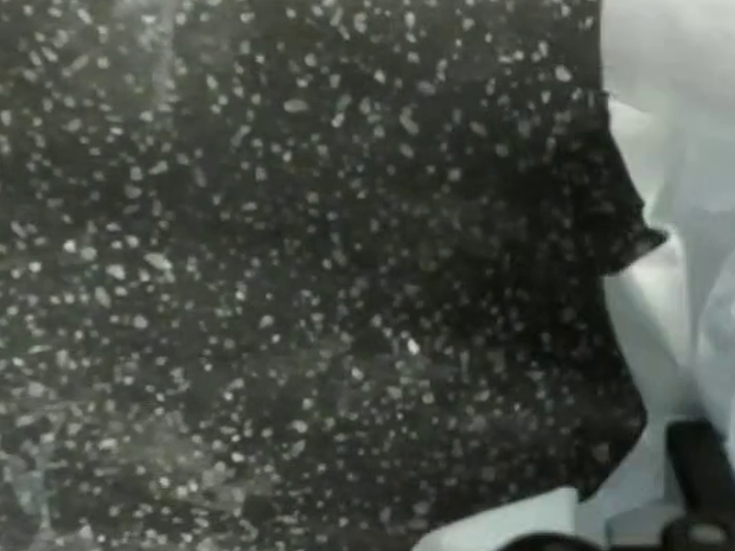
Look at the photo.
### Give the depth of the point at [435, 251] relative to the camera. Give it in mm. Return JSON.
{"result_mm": 185}

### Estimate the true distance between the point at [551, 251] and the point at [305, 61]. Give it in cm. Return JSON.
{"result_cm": 5.3}

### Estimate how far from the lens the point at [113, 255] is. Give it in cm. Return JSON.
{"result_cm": 19.0}

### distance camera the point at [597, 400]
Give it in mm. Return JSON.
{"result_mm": 192}

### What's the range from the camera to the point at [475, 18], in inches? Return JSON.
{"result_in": 6.8}

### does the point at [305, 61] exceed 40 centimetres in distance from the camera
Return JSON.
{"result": false}

